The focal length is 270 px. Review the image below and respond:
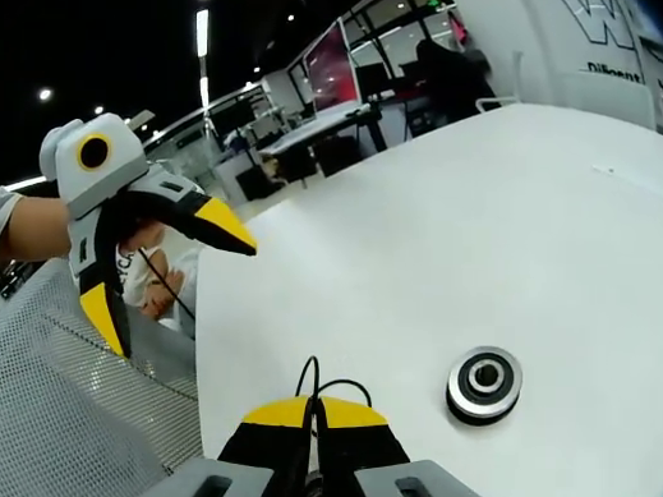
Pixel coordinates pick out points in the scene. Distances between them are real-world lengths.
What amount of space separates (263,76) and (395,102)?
3.756 metres

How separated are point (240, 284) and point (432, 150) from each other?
17.20 inches

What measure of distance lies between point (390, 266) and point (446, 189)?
16.4 centimetres

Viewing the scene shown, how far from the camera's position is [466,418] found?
10.2 centimetres

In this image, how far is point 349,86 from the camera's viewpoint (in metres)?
0.545

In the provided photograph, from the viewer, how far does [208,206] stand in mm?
161

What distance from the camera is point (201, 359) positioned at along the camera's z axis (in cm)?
21.9

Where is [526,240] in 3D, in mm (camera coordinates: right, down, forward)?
(177, -9, 199)

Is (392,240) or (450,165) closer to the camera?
(392,240)

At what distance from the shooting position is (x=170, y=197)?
0.531 ft

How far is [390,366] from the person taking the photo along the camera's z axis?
0.515 ft

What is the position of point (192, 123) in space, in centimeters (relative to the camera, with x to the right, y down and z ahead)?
(-241.2, -226.1, 396.6)

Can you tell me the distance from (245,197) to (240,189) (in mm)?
134

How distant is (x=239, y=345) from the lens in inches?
8.68

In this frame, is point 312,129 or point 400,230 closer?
point 400,230

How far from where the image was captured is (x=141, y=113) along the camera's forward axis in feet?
10.028

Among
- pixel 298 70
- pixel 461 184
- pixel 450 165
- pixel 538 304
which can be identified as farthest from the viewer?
pixel 298 70

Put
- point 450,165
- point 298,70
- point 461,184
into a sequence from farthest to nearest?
point 298,70 → point 450,165 → point 461,184

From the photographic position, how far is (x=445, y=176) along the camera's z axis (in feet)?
1.199

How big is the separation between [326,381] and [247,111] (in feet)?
11.370

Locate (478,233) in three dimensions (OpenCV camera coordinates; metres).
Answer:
(0.142, -0.016, 0.234)

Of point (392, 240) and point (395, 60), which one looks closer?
point (392, 240)

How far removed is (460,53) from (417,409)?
2.328m
